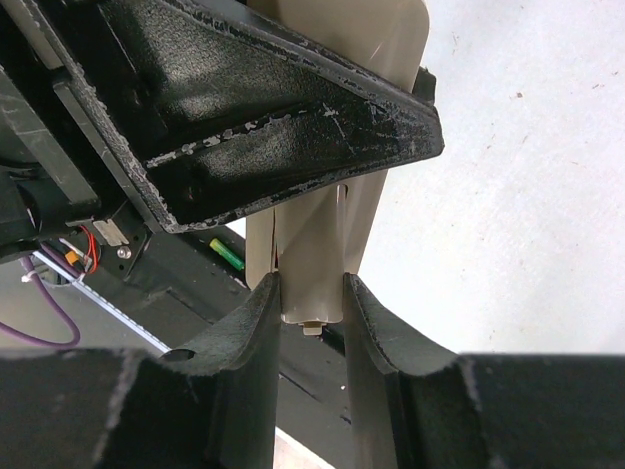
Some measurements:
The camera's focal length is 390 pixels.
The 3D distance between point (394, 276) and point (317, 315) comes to 9.6 inches.
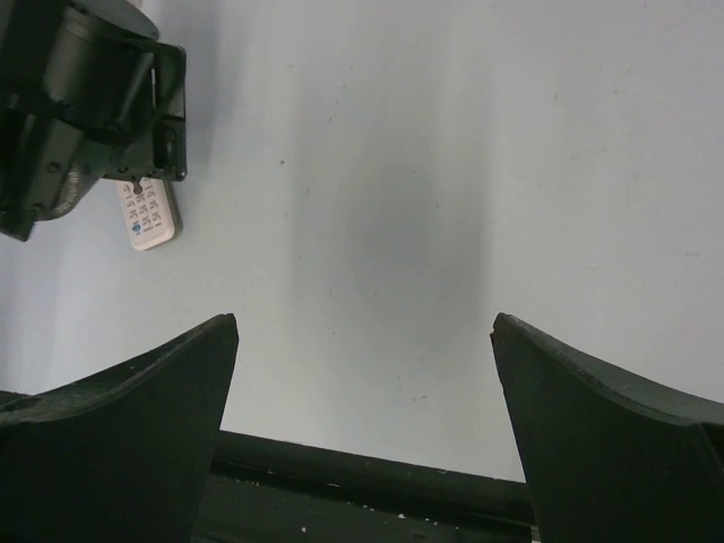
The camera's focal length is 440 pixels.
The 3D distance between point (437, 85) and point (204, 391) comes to 12.3 inches.
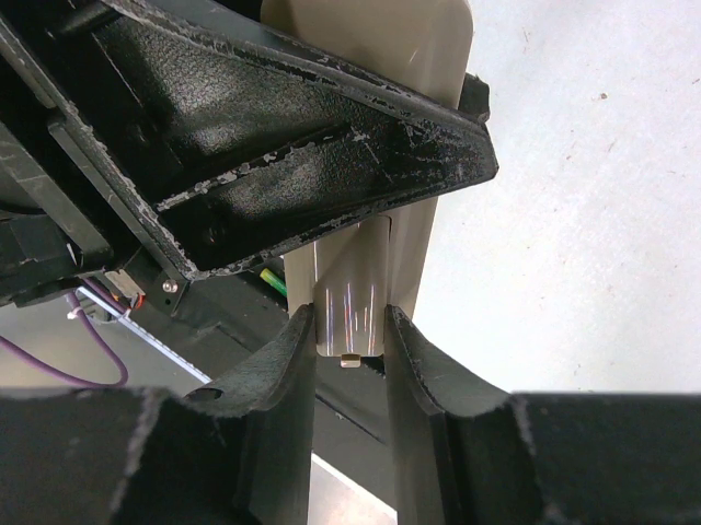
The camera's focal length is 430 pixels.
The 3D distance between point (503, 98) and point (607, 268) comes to 6.1 inches.
